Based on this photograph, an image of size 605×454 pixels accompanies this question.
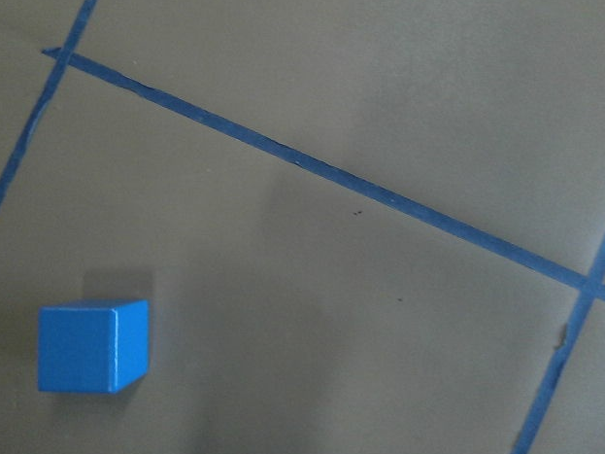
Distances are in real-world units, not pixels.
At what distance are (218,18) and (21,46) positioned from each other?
14.9cm

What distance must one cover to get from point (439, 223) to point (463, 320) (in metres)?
0.07

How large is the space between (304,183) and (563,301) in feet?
0.63

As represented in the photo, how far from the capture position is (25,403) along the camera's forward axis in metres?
0.32

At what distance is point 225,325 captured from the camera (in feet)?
1.03

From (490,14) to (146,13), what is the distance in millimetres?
247

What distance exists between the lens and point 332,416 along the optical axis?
0.31 metres

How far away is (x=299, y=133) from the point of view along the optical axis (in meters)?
0.32

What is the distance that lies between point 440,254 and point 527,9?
0.594 feet

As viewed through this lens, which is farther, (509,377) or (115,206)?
(115,206)

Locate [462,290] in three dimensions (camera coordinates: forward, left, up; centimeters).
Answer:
(30.5, -10.9, -4.3)

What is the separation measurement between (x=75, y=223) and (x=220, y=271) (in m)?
0.11

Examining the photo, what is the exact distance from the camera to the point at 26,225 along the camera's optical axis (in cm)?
32.6

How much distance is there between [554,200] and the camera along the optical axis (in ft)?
1.00

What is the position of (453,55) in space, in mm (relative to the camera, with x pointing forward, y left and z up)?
(312, -105, 119)

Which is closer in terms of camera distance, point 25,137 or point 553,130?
point 553,130

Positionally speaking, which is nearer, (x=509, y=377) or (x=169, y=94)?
(x=509, y=377)

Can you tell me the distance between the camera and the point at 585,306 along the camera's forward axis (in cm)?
29.9

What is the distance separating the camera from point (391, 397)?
0.30 meters

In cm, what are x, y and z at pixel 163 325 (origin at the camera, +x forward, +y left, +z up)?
(31.6, 9.8, -6.9)

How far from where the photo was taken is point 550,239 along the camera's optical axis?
303mm
